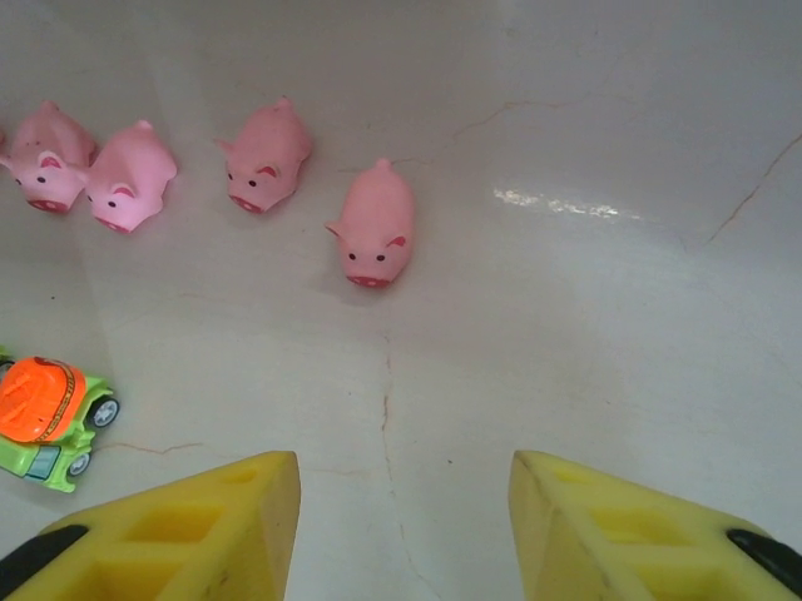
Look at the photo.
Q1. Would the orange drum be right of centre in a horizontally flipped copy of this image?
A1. yes

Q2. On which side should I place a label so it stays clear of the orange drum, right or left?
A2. right

